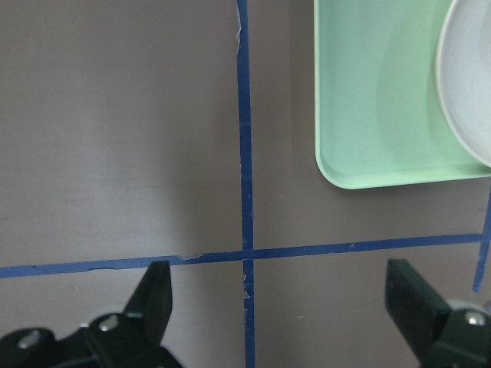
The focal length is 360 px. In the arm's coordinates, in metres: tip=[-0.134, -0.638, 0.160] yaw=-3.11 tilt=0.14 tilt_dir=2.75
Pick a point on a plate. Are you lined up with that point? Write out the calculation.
Plate: at (464, 46)
Spot straight below the gripper: (245, 179)
Gap right in the image ≈ 0.185 m
Gap up in the image ≈ 0.108 m
Image right, in the arm's axes = (cos(yaw), sin(yaw)) = (cos(-3.11), sin(-3.11)) = (-1.000, -0.032)
Image up, in the arm's axes = (-sin(yaw), cos(yaw)) = (0.032, -1.000)
Move = gap right × image right + gap up × image up = 0.185 × (-1.000, -0.032) + 0.108 × (0.032, -1.000) = (-0.182, -0.114) m
Target = tip + move = (-0.134, -0.638) + (-0.182, -0.114) = (-0.316, -0.752) m
Distance to move = √((-0.182)² + (-0.114)²) = 0.215 m
Lined up (within 0.02 m)? 0.215 ≥ 0.02, so no
